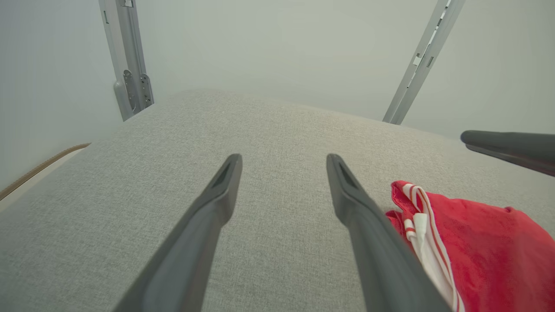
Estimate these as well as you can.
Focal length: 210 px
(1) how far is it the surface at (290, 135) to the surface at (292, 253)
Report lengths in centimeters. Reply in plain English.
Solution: The actual distance between the surface at (290, 135) and the surface at (292, 253) is close to 20.1 cm.
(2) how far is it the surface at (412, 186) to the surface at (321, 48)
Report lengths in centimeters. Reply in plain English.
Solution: The actual distance between the surface at (412, 186) and the surface at (321, 48) is close to 62.8 cm.
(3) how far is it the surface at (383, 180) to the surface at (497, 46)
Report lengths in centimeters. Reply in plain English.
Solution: The actual distance between the surface at (383, 180) and the surface at (497, 46) is close to 73.9 cm.
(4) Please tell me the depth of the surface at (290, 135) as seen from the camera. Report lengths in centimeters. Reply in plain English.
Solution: In this image, the depth of the surface at (290, 135) is roughly 36.3 cm.
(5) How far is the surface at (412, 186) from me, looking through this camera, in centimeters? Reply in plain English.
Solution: The range from the camera to the surface at (412, 186) is 21.2 cm.
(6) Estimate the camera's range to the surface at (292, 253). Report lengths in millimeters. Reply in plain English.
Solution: Relative to the camera, the surface at (292, 253) sits at a depth of 206 mm.
